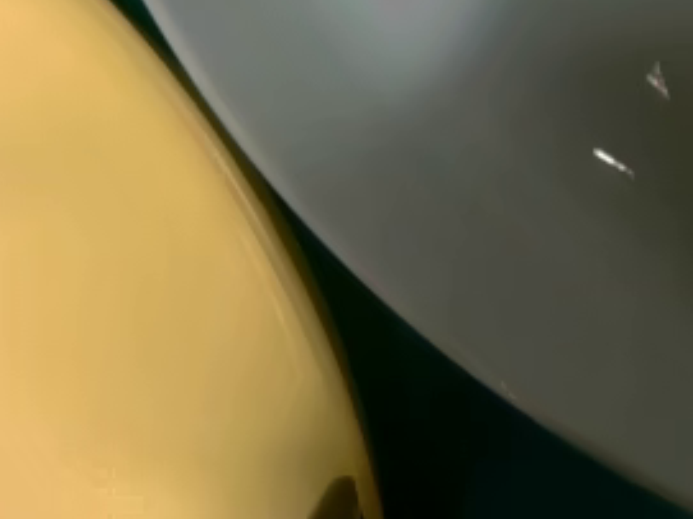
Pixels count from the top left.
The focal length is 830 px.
### How far from the surface at column 479, row 141 is the surface at column 336, row 336, in millimeters?
Approx. 28 mm.

### How far away from the viewer does the surface at column 336, row 336 sit, in millimeters?
Approx. 97 mm.

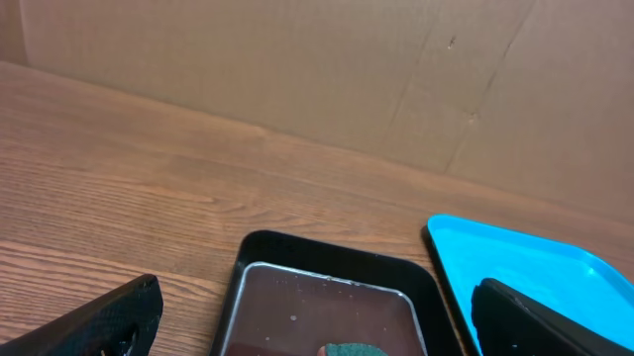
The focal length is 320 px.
### How far from the surface at column 272, row 266 is the surface at column 199, row 205, in millimeters?
Approx. 124 mm.

### How far away from the viewer does the surface at column 199, row 205 sit, in millimeters?
Approx. 375 mm.

